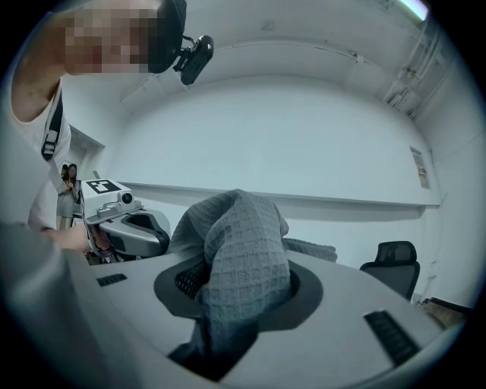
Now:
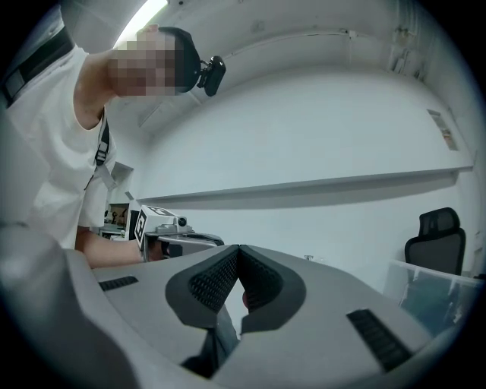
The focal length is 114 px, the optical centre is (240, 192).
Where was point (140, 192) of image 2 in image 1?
[107, 173]
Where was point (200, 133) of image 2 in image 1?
[179, 121]
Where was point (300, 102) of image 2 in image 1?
[286, 111]
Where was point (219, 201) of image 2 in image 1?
[186, 197]
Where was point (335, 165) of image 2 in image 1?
[305, 182]
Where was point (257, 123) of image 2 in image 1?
[237, 123]
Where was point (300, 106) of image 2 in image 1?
[285, 115]
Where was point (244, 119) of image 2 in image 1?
[226, 116]
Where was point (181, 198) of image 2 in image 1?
[148, 187]
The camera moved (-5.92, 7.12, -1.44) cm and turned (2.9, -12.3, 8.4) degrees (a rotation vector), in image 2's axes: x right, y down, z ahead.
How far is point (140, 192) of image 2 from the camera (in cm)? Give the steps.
Same point in image 1: (107, 173)
Lens distortion: too large to triangulate
Depth: about 183.4 cm
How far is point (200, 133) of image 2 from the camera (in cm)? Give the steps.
Same point in image 1: (179, 121)
Lens distortion: too large to triangulate
Depth: about 131.7 cm
